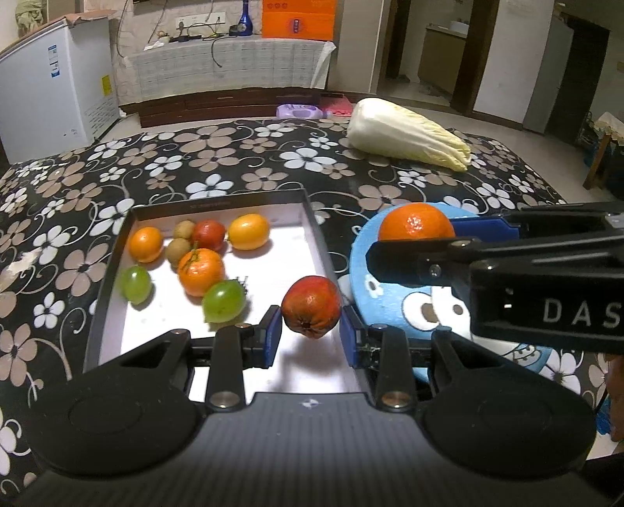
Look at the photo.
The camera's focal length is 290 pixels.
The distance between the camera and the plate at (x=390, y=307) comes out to 227 mm.
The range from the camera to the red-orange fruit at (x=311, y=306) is 144 mm.
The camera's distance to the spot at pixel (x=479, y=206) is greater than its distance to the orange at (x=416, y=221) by 232 mm.
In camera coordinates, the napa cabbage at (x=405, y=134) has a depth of 380 mm.
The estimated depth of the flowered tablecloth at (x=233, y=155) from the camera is 397 mm.
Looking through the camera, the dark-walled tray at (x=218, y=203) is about 257 mm away.
